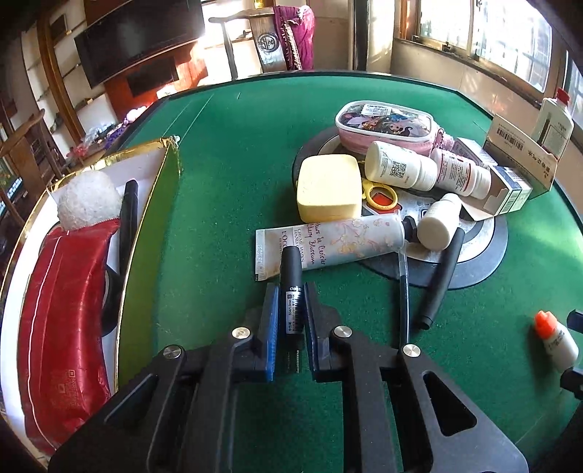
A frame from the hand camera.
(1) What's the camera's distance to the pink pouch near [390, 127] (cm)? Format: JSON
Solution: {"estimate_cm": 16.8}
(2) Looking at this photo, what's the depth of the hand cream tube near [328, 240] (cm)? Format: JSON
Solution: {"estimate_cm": 13.5}
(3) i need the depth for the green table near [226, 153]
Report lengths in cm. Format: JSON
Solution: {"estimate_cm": 22.9}
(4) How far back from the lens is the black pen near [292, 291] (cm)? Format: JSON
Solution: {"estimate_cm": 11.7}
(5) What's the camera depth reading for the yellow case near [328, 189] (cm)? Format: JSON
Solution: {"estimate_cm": 14.9}
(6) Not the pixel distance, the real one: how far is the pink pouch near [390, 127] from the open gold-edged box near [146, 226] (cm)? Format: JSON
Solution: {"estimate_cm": 21.0}
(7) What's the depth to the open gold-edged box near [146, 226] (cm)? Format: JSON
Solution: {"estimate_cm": 12.9}
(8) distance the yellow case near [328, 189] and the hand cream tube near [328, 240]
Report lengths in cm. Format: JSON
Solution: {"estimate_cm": 3.7}
